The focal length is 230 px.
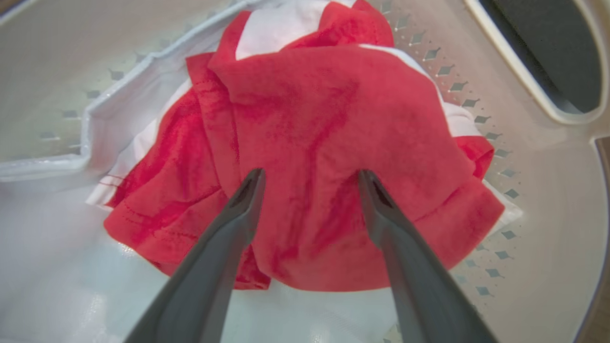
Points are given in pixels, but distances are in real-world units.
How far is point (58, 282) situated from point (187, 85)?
0.384 feet

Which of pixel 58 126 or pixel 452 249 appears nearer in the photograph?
pixel 58 126

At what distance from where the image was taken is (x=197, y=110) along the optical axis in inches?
4.62

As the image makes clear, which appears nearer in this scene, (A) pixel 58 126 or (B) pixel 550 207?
(A) pixel 58 126

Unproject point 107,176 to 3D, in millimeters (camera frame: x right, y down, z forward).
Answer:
(-98, 7, 111)

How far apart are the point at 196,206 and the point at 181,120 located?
4.5cm

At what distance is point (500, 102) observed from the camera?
126mm

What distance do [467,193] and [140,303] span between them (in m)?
0.19

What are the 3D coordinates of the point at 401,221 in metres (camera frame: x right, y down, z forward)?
(0.031, 0.019, 0.076)

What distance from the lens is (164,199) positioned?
0.381 feet

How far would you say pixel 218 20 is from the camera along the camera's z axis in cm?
10.8

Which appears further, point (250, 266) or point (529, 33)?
point (529, 33)

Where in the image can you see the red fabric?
[310,142]

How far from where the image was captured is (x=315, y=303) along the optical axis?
160mm

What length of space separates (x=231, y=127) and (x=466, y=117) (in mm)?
139

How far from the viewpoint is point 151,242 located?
119 millimetres

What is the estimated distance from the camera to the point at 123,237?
0.380 ft

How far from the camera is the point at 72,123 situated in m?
0.09
